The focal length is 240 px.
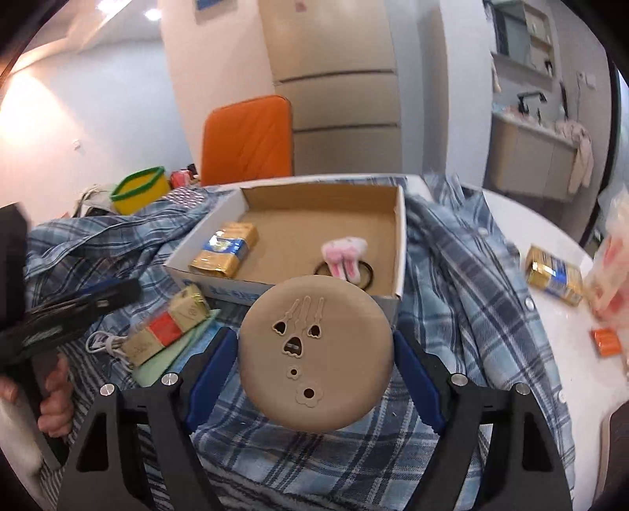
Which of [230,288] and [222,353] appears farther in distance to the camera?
[230,288]

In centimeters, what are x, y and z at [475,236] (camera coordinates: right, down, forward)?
(17.4, -3.1, 21.8)

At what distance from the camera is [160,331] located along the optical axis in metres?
0.164

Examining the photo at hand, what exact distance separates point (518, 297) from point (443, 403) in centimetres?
17.6

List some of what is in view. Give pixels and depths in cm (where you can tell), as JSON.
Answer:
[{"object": "gold-and-blue packet", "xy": [226, 252], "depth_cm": 26.5}, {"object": "white table", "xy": [511, 220], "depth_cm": 27.6}, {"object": "blue plaid shirt", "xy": [452, 283], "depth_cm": 19.6}, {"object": "small orange packet", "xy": [607, 340]}, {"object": "cardboard box", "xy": [401, 244], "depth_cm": 19.8}, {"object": "round tan disc", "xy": [317, 362], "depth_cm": 10.7}]

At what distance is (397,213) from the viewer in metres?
0.271

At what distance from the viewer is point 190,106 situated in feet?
4.268

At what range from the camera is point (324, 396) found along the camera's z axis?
99 mm

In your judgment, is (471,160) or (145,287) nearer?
(145,287)

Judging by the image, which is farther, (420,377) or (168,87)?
(168,87)

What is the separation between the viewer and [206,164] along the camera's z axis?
627mm

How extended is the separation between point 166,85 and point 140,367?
3.686m

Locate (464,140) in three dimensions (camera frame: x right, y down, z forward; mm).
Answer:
(721, -598, 884)

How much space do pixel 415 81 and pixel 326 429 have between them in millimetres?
1642

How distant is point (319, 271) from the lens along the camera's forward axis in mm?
246

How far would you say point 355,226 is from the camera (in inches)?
11.70

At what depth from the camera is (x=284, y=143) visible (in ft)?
1.507

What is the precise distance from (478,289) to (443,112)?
115.6 cm
